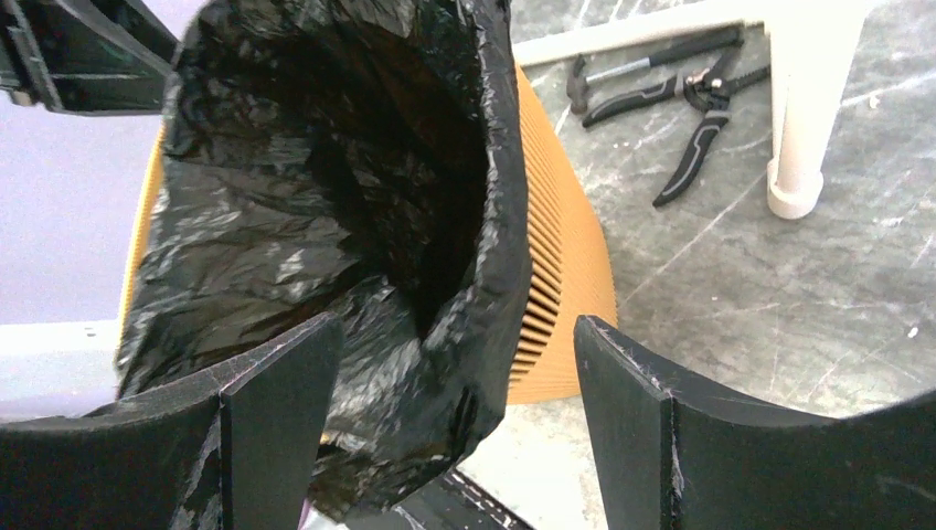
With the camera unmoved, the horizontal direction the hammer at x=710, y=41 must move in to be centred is left.
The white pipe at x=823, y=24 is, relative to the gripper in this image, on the right.
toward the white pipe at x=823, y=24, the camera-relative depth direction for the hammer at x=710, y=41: closer
